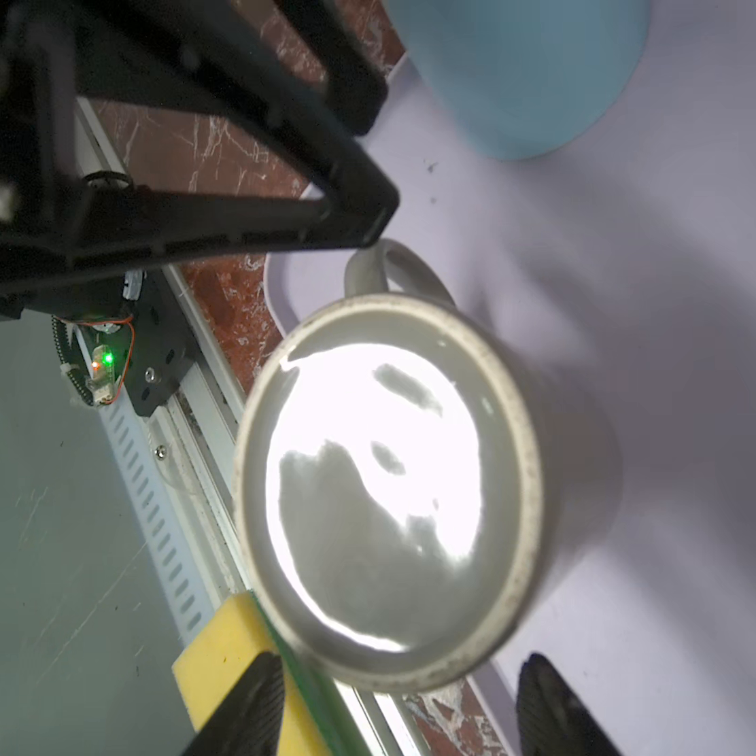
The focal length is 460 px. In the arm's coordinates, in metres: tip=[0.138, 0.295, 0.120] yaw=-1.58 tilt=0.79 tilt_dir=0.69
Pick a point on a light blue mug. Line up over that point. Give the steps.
Light blue mug: pixel (526, 66)
Spot straight below the gripper: (388, 674)
Offset right in the picture ≈ 0.016 m
Offset up in the picture ≈ 0.163 m
Picture right, in the arm's axes = (cos(yaw), sin(yaw)) = (cos(-1.58), sin(-1.58)) = (-0.009, -1.000)
Picture up, in the arm's axes = (-sin(yaw), cos(yaw)) = (1.000, -0.009)
Move = offset right × picture right + offset up × picture up = 0.016 × (-0.009, -1.000) + 0.163 × (1.000, -0.009) = (0.163, -0.017) m
Target = tip + move = (0.138, 0.295) + (0.163, -0.017) = (0.301, 0.278) m
Length of the move = √(0.163² + (-0.017)²) = 0.164 m
Lined up before the move (within 0.02 m)? 0.164 ≥ 0.02, so no
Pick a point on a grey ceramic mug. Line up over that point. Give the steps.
Grey ceramic mug: pixel (399, 485)
Spot straight below the gripper: (388, 674)
Offset right in the picture ≈ 0.006 m
Offset up in the picture ≈ 0.036 m
Picture right, in the arm's axes = (cos(yaw), sin(yaw)) = (cos(-1.58), sin(-1.58)) = (-0.009, -1.000)
Picture up, in the arm's axes = (-sin(yaw), cos(yaw)) = (1.000, -0.009)
Move = offset right × picture right + offset up × picture up = 0.006 × (-0.009, -1.000) + 0.036 × (1.000, -0.009) = (0.036, -0.006) m
Target = tip + move = (0.138, 0.295) + (0.036, -0.006) = (0.174, 0.289) m
Length of the move = √(0.036² + (-0.006)²) = 0.036 m
Lined up before the move (within 0.02 m)? 0.036 ≥ 0.02, so no
